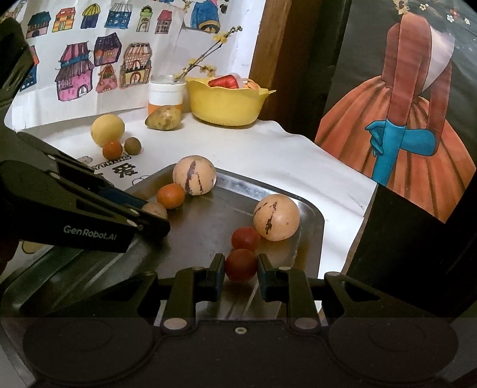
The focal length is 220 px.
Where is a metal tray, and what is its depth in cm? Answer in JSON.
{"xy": [62, 276], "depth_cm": 12.9}
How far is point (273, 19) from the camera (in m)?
0.444
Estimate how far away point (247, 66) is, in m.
0.560
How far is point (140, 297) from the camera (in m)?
0.066
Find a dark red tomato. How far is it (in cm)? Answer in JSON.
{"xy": [246, 237], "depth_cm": 18.5}
